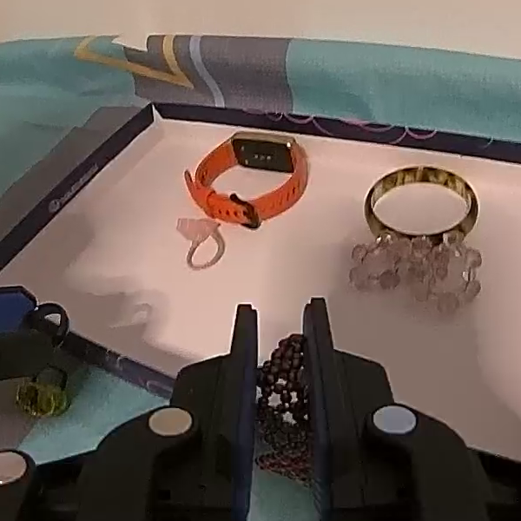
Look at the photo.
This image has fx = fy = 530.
the orange watch width, estimated - 6.9 cm
